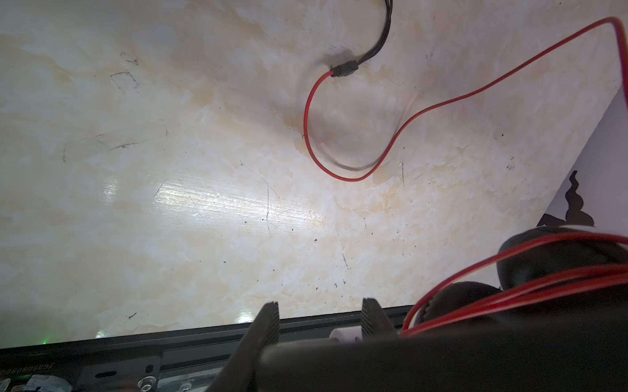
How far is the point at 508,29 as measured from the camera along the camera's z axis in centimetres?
28.4

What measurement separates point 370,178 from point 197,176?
0.19m

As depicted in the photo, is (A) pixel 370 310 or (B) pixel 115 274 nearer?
(A) pixel 370 310

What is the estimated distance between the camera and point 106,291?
0.22 m

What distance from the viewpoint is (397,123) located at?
271 millimetres

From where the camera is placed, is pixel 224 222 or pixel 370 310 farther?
pixel 224 222

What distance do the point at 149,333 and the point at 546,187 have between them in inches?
29.94

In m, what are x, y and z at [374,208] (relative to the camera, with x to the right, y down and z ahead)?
(0.084, 0.015, 0.313)

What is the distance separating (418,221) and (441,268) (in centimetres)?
15.5

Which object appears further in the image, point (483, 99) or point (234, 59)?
point (483, 99)

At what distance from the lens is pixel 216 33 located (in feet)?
0.56

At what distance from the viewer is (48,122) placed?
0.16 m

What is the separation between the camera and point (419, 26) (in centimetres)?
23.3

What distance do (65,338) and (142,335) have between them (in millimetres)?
57

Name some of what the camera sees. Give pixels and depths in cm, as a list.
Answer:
- black splitter (344, 68): 21.0 cm

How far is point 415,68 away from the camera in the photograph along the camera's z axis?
25.2cm

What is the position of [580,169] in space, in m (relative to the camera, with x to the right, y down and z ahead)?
(0.667, -0.063, 0.556)

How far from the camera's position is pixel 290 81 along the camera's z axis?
0.673ft
